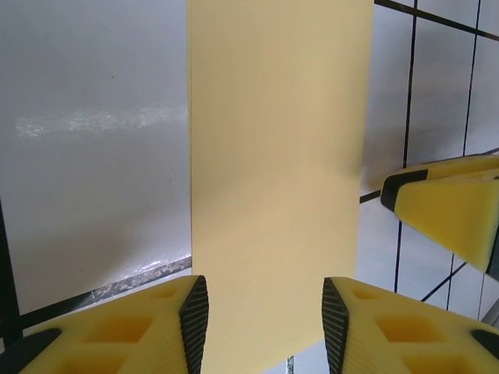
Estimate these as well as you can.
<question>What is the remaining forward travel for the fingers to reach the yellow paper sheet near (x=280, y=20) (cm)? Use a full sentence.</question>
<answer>To be level with the yellow paper sheet, the gripper must still advance 7.1 centimetres.</answer>
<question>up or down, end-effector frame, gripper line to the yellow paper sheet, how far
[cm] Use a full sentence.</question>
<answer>Looking through the wrist camera, the vertical separation between the gripper's forward line and the yellow paper sheet is 6.3 centimetres up.</answer>
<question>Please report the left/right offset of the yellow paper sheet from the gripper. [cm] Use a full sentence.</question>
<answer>Measured sideways from the fingers, the position of the yellow paper sheet is 0.6 centimetres to the right.</answer>
